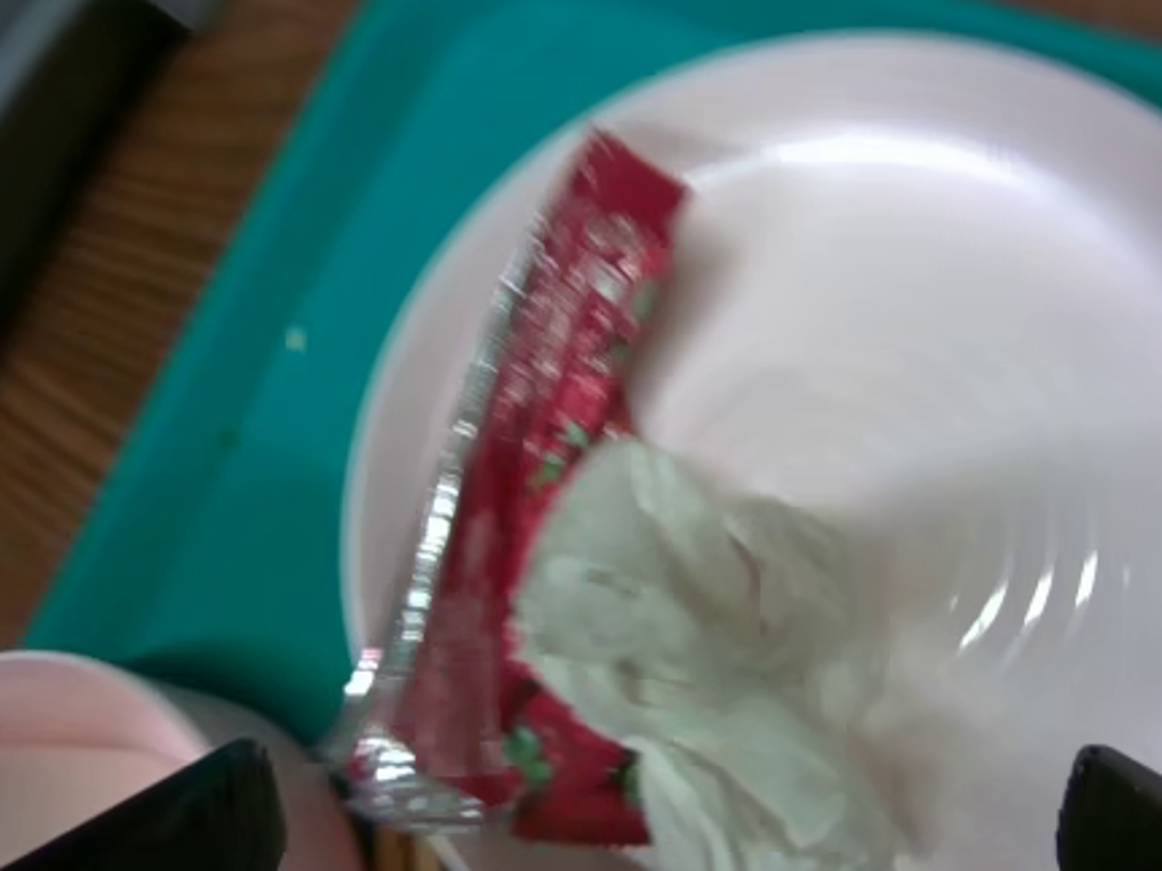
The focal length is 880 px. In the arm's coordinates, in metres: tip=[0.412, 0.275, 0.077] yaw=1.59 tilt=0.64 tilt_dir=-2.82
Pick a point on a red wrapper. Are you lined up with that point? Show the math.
Red wrapper: at (554, 395)
Going straight down, the gripper lands at: (754, 722)
Gap right in the picture ≈ -0.036 m
Gap up in the picture ≈ 0.062 m
Picture right, in the arm's axes = (cos(yaw), sin(yaw)) = (cos(1.59), sin(1.59)) = (-0.019, 1.000)
Picture up, in the arm's axes = (-sin(yaw), cos(yaw)) = (-1.000, -0.019)
Move = gap right × picture right + gap up × picture up = -0.036 × (-0.019, 1.000) + 0.062 × (-1.000, -0.019) = (-0.061, -0.037) m
New position = tip + move = (0.412, 0.275) + (-0.061, -0.037) = (0.351, 0.238) m
Length of the move = √((-0.061)² + (-0.037)²) = 0.071 m
Lined up (within 0.02 m)? 0.071 ≥ 0.02, so no
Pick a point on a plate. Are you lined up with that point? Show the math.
Plate: at (1025, 395)
Going straight down, the gripper lands at: (754, 722)
Gap right in the picture ≈ 0.053 m
Gap up in the picture ≈ 0.063 m
Picture right, in the arm's axes = (cos(yaw), sin(yaw)) = (cos(1.59), sin(1.59)) = (-0.019, 1.000)
Picture up, in the arm's axes = (-sin(yaw), cos(yaw)) = (-1.000, -0.019)
Move = gap right × picture right + gap up × picture up = 0.053 × (-0.019, 1.000) + 0.063 × (-1.000, -0.019) = (-0.064, 0.052) m
New position = tip + move = (0.412, 0.275) + (-0.064, 0.052) = (0.348, 0.327) m
Length of the move = √((-0.064)² + 0.052²) = 0.082 m
Lined up (within 0.02 m)? 0.082 ≥ 0.02, so no
